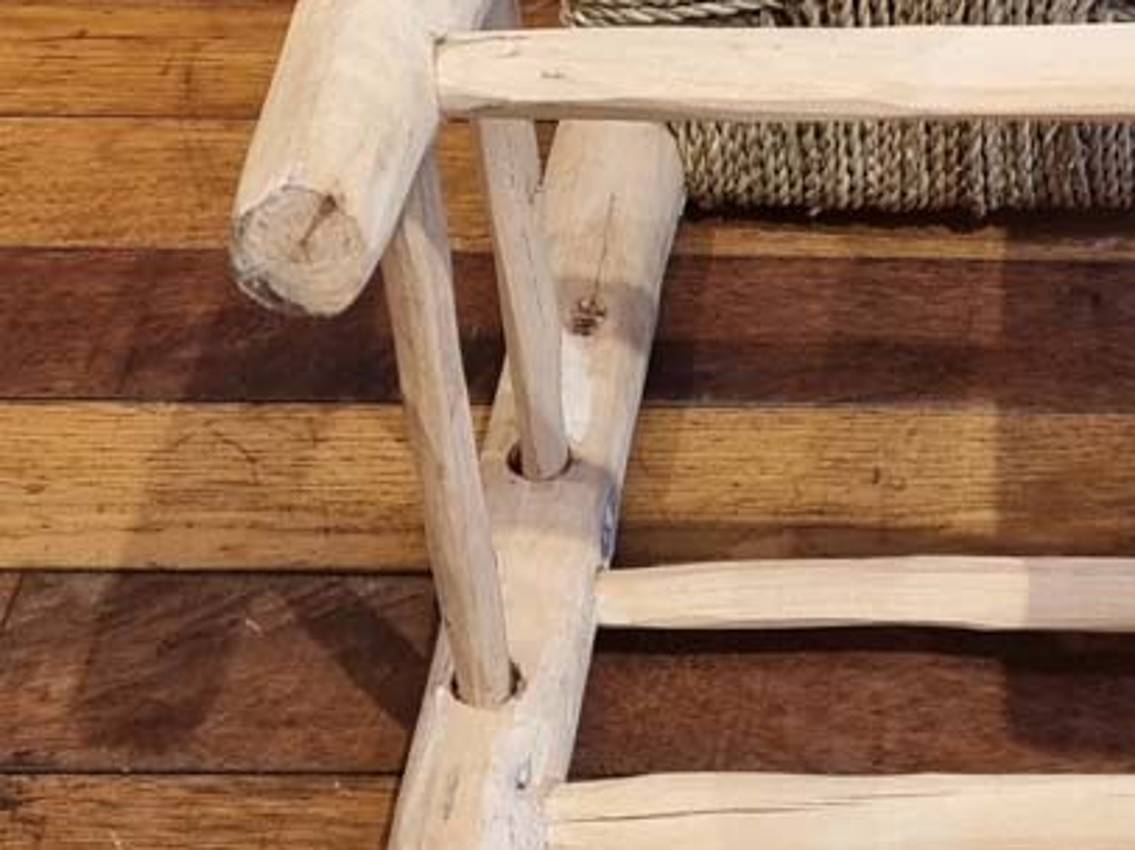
Which is the closer of the two, the spot at pixel [171, 155] or the spot at pixel [423, 345]?
The spot at pixel [423, 345]
What's the depth of the wooden dowel peg near [443, 437] in this frame?
117.0cm
Identify whichever of the spot at pixel [764, 585] and the spot at pixel [398, 12] lies farther from the camera.
The spot at pixel [764, 585]
what's the real distance the wooden dowel peg near [443, 437] to the spot at pixel [764, 585]
17.2cm
